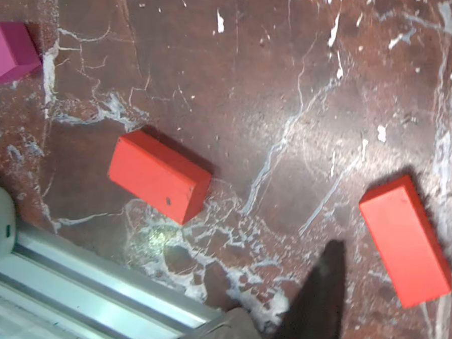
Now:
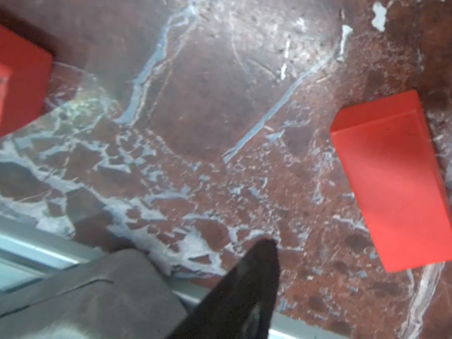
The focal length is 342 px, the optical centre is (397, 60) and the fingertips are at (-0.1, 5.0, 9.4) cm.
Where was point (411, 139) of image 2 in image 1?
[405, 205]
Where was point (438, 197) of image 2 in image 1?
[427, 244]
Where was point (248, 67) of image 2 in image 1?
[312, 171]
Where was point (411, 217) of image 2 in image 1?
[413, 261]
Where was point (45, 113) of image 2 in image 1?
[202, 210]
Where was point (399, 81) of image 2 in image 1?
[398, 171]
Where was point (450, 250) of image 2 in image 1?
[443, 288]
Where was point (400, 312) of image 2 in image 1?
out of view
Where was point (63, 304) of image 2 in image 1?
out of view
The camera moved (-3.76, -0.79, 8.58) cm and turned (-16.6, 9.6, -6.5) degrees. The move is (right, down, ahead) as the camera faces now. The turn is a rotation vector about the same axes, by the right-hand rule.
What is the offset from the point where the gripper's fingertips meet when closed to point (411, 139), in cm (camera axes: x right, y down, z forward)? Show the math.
Match in image 1: (405, 205)
Lens distortion: small
Corrected for the turn = (405, 205) rotated by (16.6, -9.6, 6.5) degrees = (338, 96)
Shift in x = 338 - 411 = -73 px
Pixels from centre = 338 - 397 = -59 px
Depth = (focal length * move right - pixels from centre * move ahead) / shift = (342 * (-3.76) - (-59) * 8.58) / (-73) = (-1285.92 - (-506.22)) / (-73) = -779.7 / (-73) = 10.7 cm
Right of the camera ~ 0.4 cm
Down from the camera ~ 2.3 cm
Offset = (right, down, depth) - fingertips = (0.4, 2.3, 10.7) - (-0.1, 5.0, 9.4) = (0.5, -2.7, 1.3) cm
If I closed now, would that point be between the fingertips? no
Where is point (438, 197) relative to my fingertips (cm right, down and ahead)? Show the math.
Match in image 1: (427, 244)
Lens distortion: small
Corrected for the turn = (427, 244) rotated by (16.6, -9.6, 6.5) degrees = (355, 130)
Shift in x = 355 - 438 = -83 px
Pixels from centre = 355 - 397 = -42 px
Depth = (focal length * move right - pixels from centre * move ahead) / shift = (342 * (-3.76) - (-42) * 8.58) / (-83) = (-1285.92 - (-360.36)) / (-83) = -925.56 / (-83) = 11.2 cm
Right of the camera ~ 1.3 cm
Down from the camera ~ 4.2 cm
Offset = (right, down, depth) - fingertips = (1.3, 4.2, 11.2) - (-0.1, 5.0, 9.4) = (1.4, -0.8, 1.8) cm
If I closed now, would that point be between the fingertips? no
